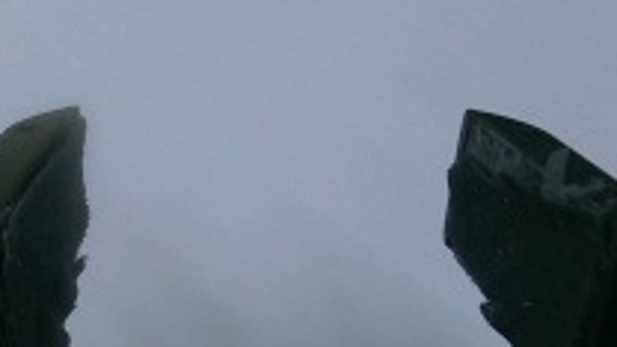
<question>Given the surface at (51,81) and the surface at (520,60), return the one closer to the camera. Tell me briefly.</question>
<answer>The surface at (51,81), by the look of it.</answer>
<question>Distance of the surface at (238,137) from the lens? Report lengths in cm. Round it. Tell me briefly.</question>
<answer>About 24cm.</answer>
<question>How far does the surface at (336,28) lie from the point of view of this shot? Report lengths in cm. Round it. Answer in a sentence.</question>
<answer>I'd say 29cm.</answer>
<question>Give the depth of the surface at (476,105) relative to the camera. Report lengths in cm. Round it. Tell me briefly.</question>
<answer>About 27cm.</answer>
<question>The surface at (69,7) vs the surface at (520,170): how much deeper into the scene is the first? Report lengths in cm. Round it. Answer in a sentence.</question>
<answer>The surface at (69,7) is farther by 19cm.</answer>
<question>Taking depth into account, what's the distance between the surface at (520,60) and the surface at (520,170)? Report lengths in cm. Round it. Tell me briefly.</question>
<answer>Around 21cm.</answer>
